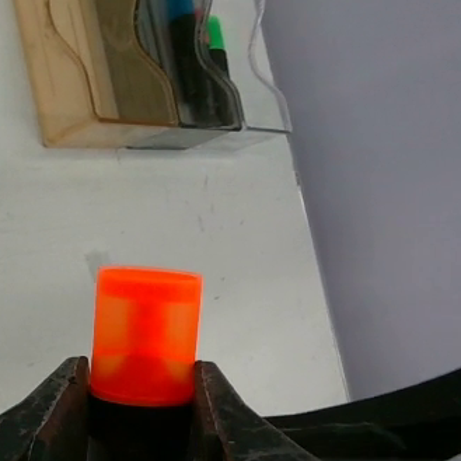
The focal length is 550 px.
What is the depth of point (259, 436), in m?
0.09
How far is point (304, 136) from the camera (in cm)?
67.6
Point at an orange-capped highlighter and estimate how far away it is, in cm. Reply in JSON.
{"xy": [149, 306], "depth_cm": 13.1}
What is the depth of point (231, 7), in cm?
58.3
